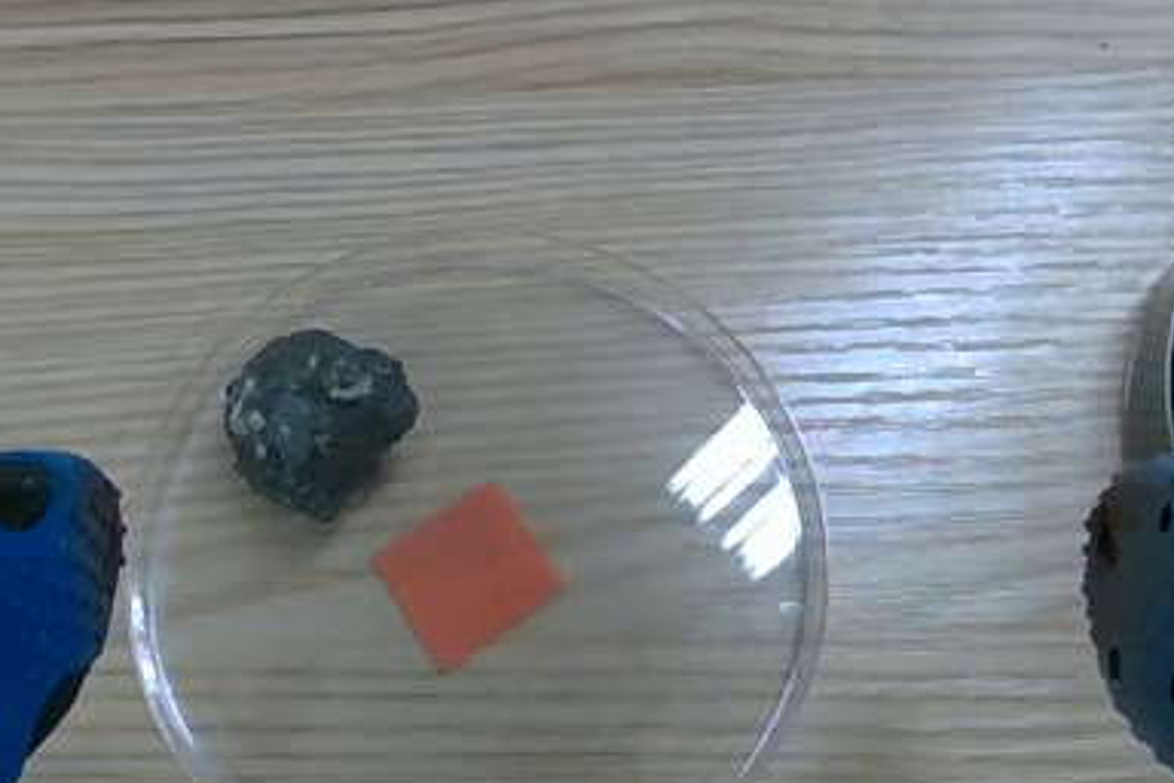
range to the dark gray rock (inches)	6
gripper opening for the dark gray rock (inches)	1
